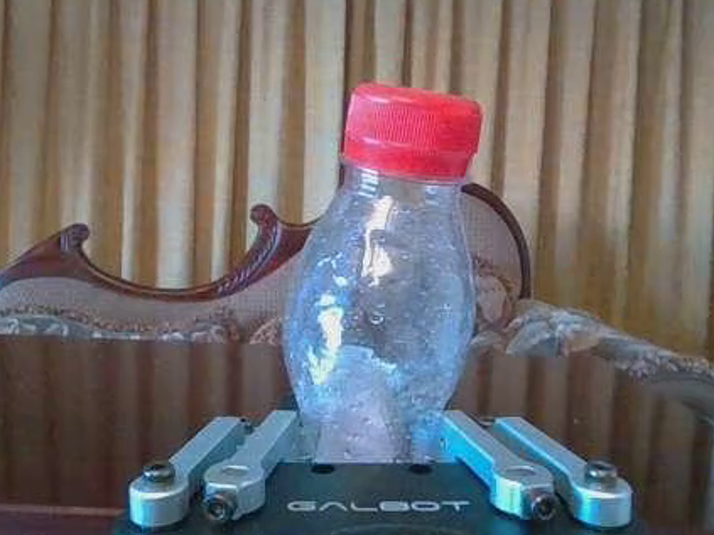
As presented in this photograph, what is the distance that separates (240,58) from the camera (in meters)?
2.43

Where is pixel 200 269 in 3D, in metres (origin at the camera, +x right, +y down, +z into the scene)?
(-0.597, 0.005, 2.489)

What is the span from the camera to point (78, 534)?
378mm

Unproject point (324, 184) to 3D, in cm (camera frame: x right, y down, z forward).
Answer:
(-12.0, -30.8, 244.1)

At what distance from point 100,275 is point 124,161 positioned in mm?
660

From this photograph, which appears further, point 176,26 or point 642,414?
point 176,26

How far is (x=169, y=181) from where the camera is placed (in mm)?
2451

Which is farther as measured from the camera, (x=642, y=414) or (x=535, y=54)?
(x=535, y=54)

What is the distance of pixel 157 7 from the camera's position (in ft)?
7.85

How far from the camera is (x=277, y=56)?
2.44m

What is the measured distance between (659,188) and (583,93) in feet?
1.56

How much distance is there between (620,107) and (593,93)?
0.376ft

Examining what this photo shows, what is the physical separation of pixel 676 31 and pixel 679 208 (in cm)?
68.2

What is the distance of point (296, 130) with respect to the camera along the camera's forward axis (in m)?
2.47

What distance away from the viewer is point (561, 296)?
2.60 meters

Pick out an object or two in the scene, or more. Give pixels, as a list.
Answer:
- bottle (382,299)

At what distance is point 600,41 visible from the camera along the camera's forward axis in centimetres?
254.9
